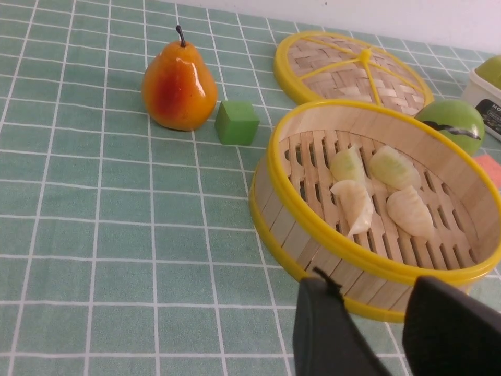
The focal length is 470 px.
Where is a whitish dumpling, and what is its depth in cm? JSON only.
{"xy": [350, 192], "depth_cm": 42.8}
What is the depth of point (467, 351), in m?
0.095
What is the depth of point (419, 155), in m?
0.503
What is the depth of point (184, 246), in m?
0.404
